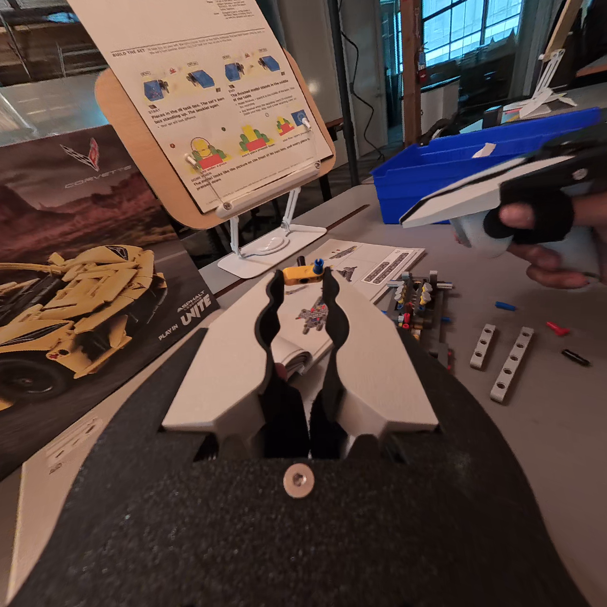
### What's nearer the camera in this picture, the spot at pixel (346, 232) or the spot at pixel (147, 285)?
spot at pixel (147, 285)

### Can you tell me whether the spot at pixel (128, 55) or the spot at pixel (196, 387) is closer to the camera?
spot at pixel (196, 387)

### From this vantage point, how far off is the spot at pixel (502, 425), in m? Digits only.
0.181

### distance the spot at pixel (355, 260) and the spot at pixel (147, 285)
Report lengths in m. Digits only.
0.307

### closer one? the spot at pixel (355, 260) / the spot at pixel (575, 428)
spot at pixel (575, 428)

